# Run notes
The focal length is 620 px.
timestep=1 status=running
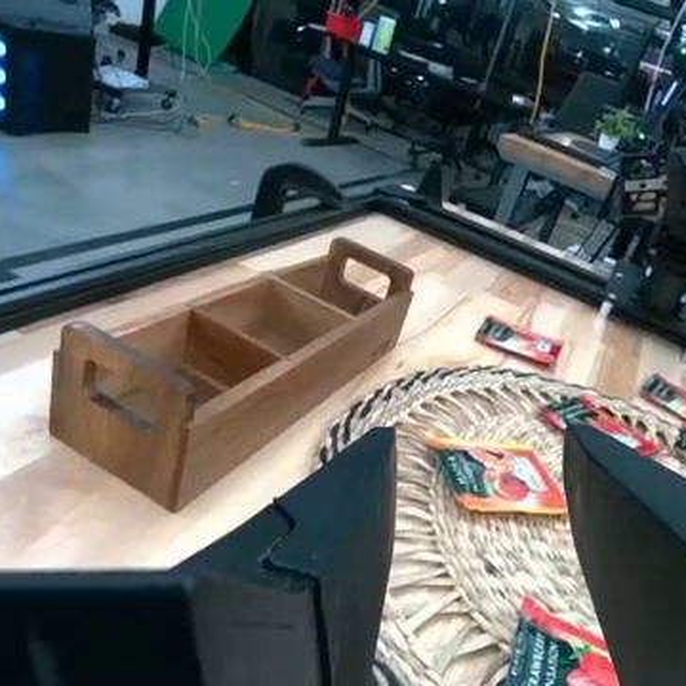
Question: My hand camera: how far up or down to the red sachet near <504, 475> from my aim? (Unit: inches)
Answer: down: 5.5

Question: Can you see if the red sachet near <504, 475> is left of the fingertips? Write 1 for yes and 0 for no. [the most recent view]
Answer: 0

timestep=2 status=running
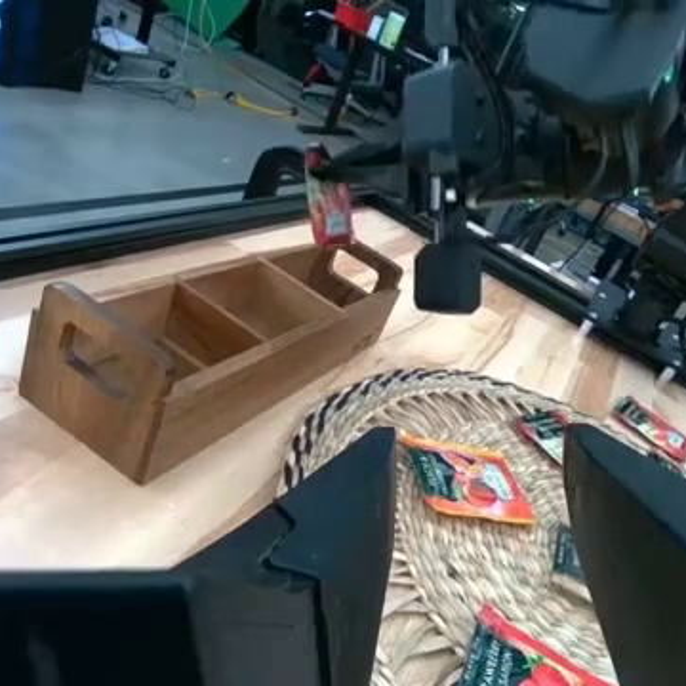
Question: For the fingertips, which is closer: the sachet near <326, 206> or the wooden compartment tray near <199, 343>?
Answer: wooden compartment tray

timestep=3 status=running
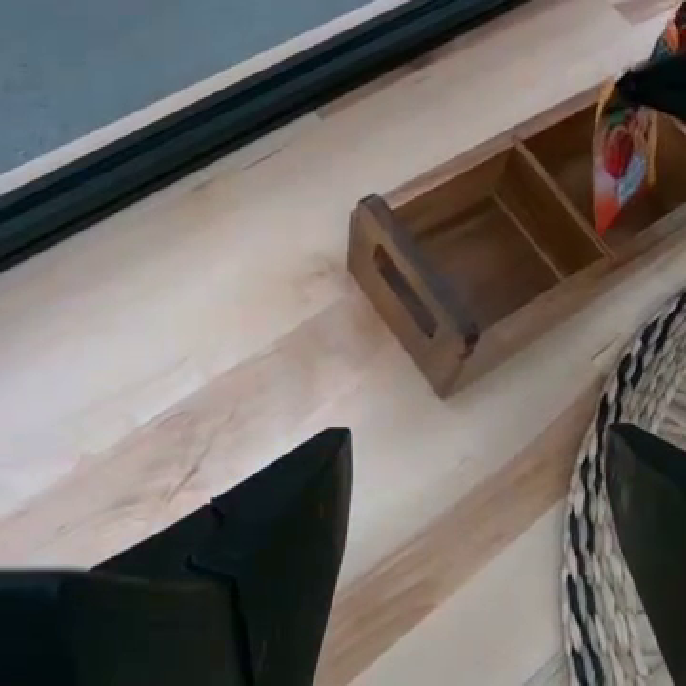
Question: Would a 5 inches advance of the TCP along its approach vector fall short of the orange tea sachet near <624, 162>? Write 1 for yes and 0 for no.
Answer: 1

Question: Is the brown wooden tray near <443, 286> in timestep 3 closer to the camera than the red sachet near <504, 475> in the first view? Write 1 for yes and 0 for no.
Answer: 1

